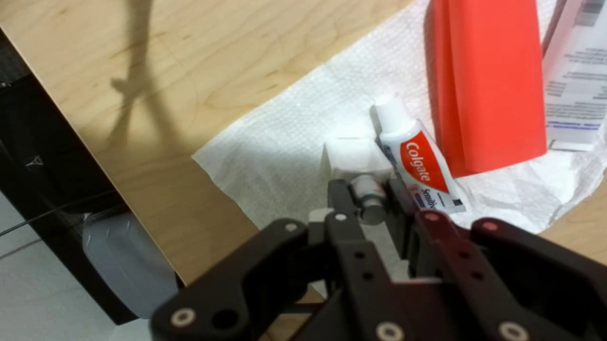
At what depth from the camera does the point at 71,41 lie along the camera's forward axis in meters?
0.194

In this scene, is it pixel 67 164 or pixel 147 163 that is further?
pixel 67 164

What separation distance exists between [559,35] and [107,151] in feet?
0.885

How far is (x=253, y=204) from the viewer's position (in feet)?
0.768

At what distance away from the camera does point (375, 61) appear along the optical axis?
7.83 inches

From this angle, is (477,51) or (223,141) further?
(223,141)

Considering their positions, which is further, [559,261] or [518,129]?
[518,129]

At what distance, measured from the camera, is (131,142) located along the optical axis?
0.218 m

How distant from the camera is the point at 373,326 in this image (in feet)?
0.234

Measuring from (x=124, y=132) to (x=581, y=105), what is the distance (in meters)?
0.270

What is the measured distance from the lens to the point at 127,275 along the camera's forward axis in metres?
0.931

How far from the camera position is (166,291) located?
958 millimetres

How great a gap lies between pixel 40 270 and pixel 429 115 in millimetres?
1167

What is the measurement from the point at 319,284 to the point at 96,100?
193 millimetres

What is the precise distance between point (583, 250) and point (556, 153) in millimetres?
91

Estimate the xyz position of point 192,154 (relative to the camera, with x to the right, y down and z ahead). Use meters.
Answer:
(-0.072, -0.011, 0.222)

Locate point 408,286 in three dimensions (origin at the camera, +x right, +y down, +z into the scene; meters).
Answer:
(0.028, 0.032, 0.096)

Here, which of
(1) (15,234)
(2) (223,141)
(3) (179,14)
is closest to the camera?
(3) (179,14)

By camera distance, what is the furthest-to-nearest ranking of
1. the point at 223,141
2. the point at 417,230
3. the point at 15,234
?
1. the point at 15,234
2. the point at 223,141
3. the point at 417,230

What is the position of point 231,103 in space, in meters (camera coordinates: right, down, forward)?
(-0.045, -0.041, 0.210)

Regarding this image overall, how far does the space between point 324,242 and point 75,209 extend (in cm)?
94.8

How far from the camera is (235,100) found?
209 millimetres

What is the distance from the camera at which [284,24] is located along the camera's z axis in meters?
0.194
